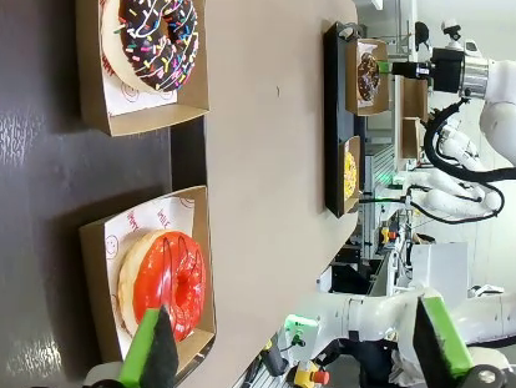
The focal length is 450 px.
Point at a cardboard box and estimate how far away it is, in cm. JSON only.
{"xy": [353, 145], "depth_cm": 95.8}
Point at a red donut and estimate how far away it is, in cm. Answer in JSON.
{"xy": [161, 273], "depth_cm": 31.5}
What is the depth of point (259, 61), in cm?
58.3
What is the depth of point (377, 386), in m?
3.30
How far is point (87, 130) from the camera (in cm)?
28.6
